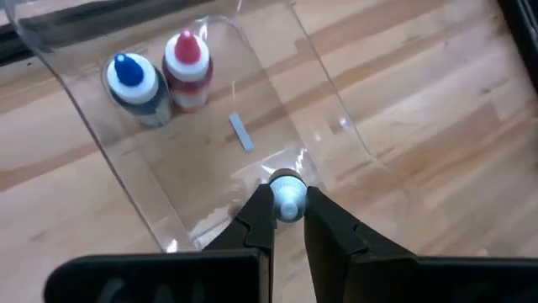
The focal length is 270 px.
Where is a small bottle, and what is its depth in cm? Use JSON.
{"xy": [135, 80], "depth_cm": 16.2}
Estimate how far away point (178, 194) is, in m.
0.260
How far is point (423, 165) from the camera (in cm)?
33.9
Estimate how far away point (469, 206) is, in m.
0.353
